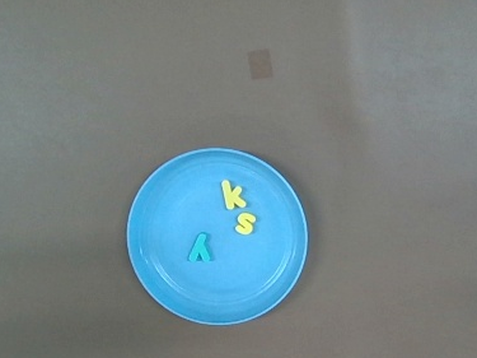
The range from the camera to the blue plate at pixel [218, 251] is 22.2in.
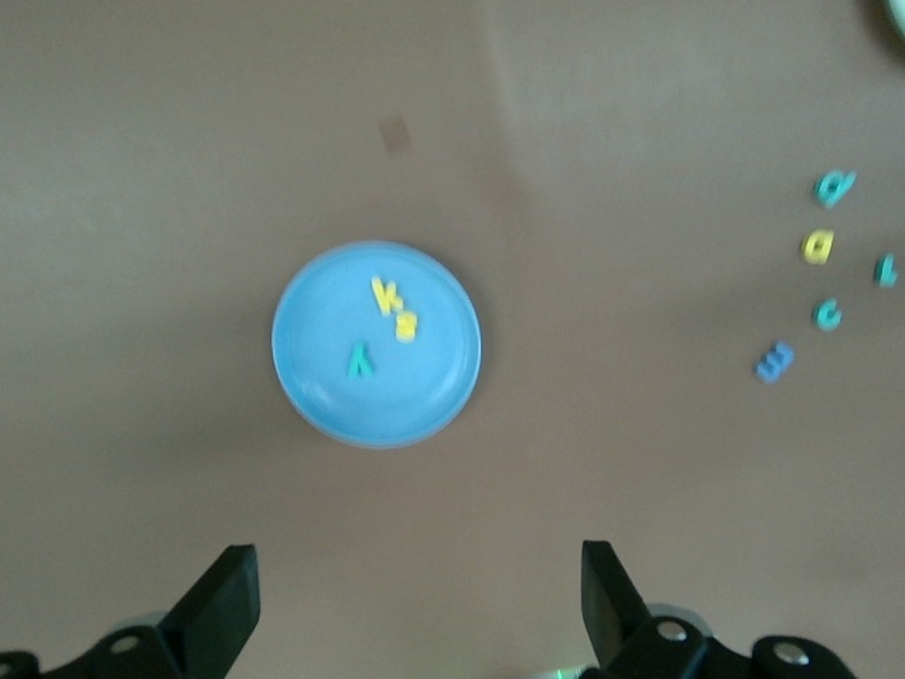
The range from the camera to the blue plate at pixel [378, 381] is 21.6in.
